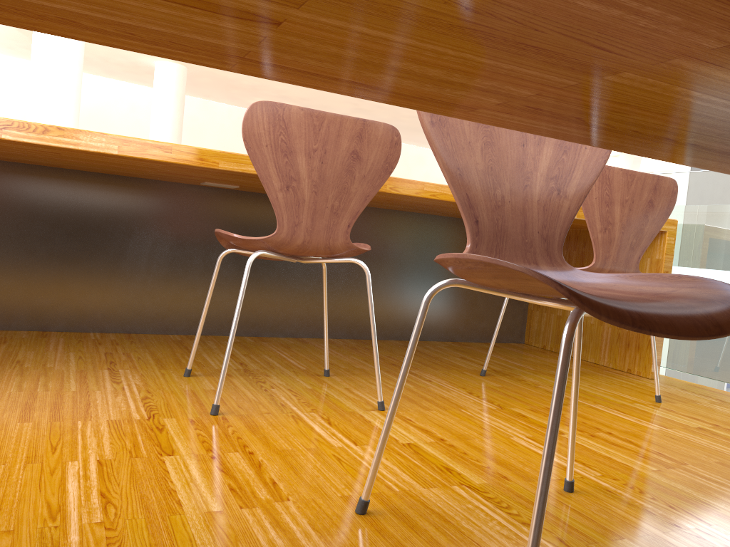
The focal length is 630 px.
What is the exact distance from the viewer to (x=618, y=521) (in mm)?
1012

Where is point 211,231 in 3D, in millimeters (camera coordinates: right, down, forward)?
(-573, -158, 2356)

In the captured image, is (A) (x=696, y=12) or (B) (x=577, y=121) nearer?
(A) (x=696, y=12)

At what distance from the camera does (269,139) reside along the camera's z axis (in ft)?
4.55

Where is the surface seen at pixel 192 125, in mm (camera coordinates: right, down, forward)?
(-2840, -2430, 10387)

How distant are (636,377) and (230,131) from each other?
30.6ft

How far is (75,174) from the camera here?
7.04ft

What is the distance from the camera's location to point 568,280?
988 mm

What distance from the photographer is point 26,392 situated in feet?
4.61

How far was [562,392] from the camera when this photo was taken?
2.14ft

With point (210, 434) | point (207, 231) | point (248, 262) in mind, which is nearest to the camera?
point (210, 434)

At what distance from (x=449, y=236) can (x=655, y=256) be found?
84 cm

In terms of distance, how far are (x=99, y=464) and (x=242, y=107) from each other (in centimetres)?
1025

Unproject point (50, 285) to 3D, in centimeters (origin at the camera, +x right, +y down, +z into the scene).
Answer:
(-107, 4, 214)

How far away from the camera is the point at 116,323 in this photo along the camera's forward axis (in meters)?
2.24

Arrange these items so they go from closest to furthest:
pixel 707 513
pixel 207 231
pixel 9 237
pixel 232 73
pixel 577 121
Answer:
1. pixel 577 121
2. pixel 707 513
3. pixel 9 237
4. pixel 207 231
5. pixel 232 73

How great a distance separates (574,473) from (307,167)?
2.79 ft

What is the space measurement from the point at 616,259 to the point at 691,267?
2.33 ft

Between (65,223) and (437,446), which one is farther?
(65,223)

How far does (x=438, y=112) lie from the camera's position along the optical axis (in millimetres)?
706

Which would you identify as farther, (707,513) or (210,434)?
(210,434)

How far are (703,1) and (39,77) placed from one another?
20.5 feet

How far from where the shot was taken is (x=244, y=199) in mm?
2400
